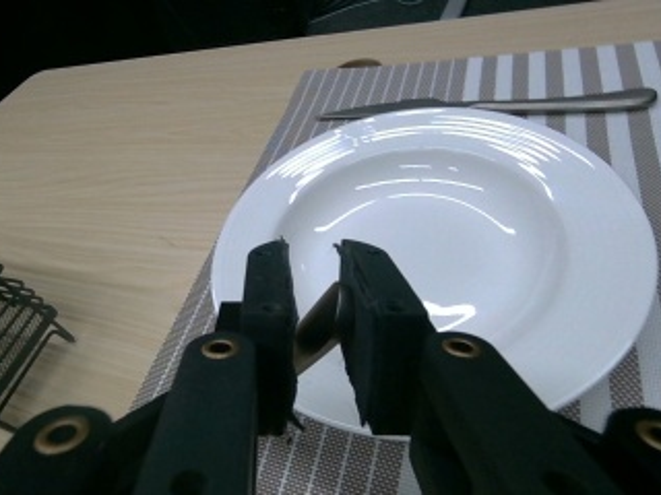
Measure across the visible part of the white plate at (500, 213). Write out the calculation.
Actual size ≈ 21.0 cm
Opposite edges: (258, 179), (652, 298)
Size in pixels = √((652 − 258)² + (298 − 179)²) = 412 px
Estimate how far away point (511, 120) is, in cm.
26.5
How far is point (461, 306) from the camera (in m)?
0.232
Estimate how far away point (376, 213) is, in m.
0.287
